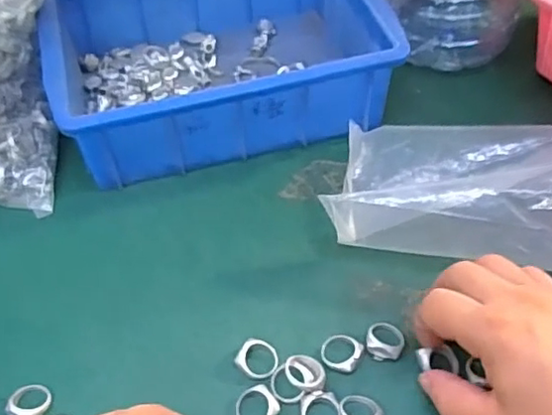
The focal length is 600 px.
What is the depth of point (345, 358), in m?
0.343
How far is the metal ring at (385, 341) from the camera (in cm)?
35.0
